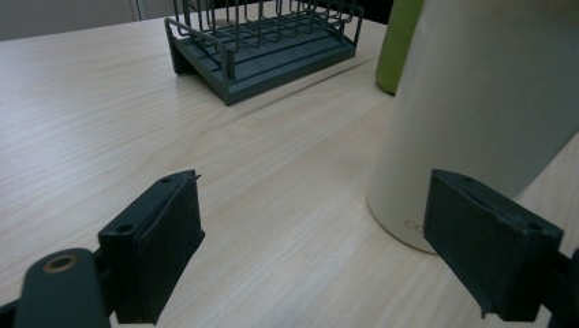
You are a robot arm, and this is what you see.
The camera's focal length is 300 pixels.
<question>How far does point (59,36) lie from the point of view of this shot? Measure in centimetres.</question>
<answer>From the viewpoint of this photo, point (59,36) is 39.4 centimetres away.</answer>
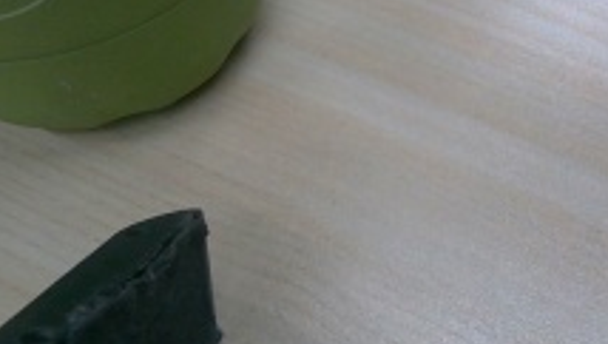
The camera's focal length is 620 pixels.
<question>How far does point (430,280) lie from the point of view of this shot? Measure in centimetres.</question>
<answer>From the viewpoint of this photo, point (430,280) is 10.2 centimetres away.</answer>
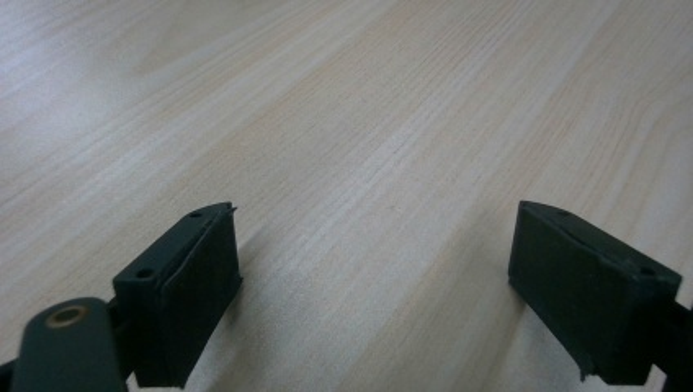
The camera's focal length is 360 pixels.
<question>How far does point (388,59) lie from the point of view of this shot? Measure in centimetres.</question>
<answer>From the viewpoint of this photo, point (388,59) is 14.6 centimetres away.</answer>
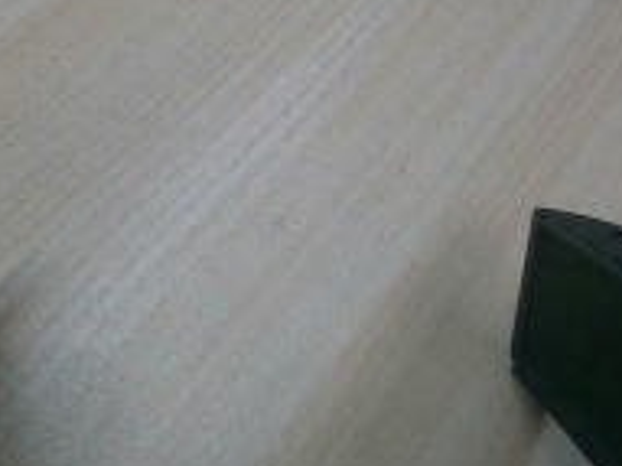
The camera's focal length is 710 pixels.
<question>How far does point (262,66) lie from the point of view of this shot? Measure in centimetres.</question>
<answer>From the viewpoint of this photo, point (262,66) is 12.7 centimetres away.</answer>
